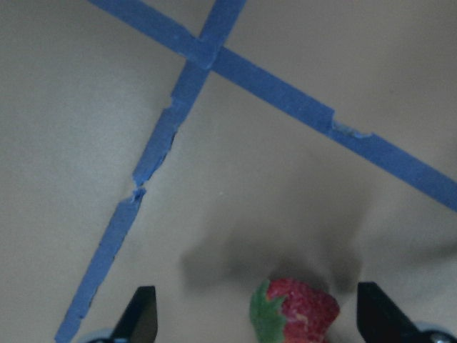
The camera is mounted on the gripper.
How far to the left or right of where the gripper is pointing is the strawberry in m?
Right: 0.011 meters.
